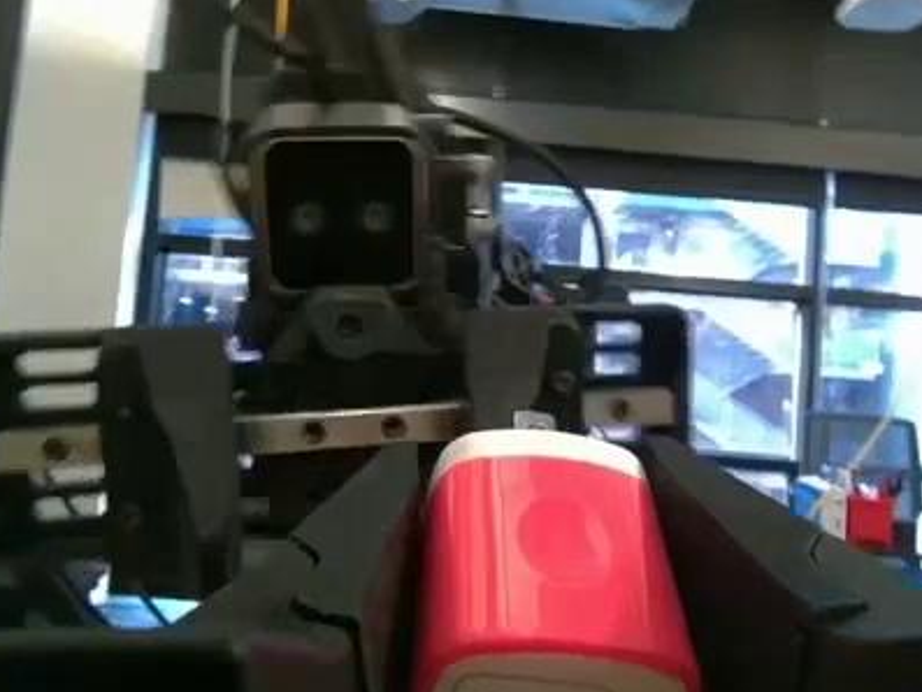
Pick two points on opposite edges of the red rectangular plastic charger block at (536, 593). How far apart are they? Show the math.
Real span ≈ 2.7 cm
Edge pixels: (423, 593), (676, 593)
Span in the image = 676 − 423 = 253 px
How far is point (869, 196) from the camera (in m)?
3.43
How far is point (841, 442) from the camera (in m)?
3.35
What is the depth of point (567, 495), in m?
0.09
